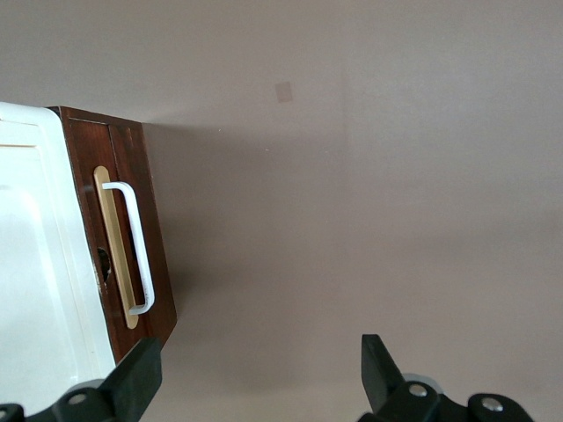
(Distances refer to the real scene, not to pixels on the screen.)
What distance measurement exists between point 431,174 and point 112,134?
483 millimetres

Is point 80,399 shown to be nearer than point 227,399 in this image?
Yes

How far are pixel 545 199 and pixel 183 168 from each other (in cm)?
60.8

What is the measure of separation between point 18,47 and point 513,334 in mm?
953

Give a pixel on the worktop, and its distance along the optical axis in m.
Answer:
(369, 175), 0.560 m

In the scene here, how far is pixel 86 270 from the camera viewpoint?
0.355 meters

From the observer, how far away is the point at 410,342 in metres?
0.625

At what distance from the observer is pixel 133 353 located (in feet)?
0.422

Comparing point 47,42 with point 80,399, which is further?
point 47,42

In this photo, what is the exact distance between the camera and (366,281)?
59.9 centimetres

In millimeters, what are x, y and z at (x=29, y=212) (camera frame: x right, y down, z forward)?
(-216, -3, 287)

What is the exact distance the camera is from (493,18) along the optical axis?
0.513m

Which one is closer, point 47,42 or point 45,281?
point 45,281

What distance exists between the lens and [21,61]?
51.4cm

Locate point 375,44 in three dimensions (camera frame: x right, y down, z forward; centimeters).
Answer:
(13.9, -26.2, 51.7)

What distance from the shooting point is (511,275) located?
0.601m

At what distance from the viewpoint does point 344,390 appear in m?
0.644

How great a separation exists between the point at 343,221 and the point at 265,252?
0.143 m
